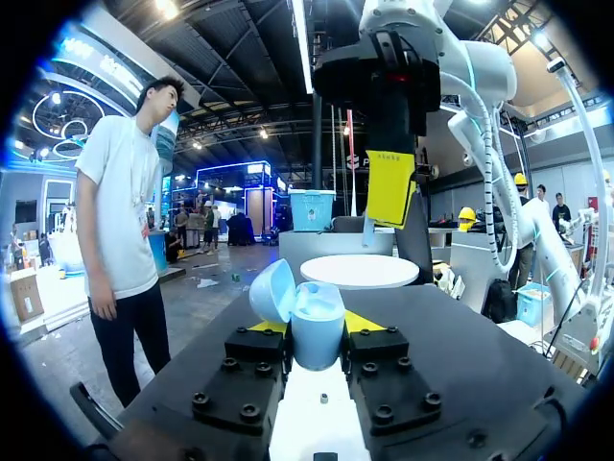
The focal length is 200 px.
Let me know the depth of the spot at column 244, row 186. No need to be exact. Don't use digits.
=> Five hundred eighty-two centimetres
Which of the case located at column 317, row 336 and the spot at column 296, row 208 is at the front, depth-wise?
=> The case located at column 317, row 336
i need the depth for the spot at column 200, row 357
No need to be exact. Don't use digits.
=> Twenty-seven centimetres
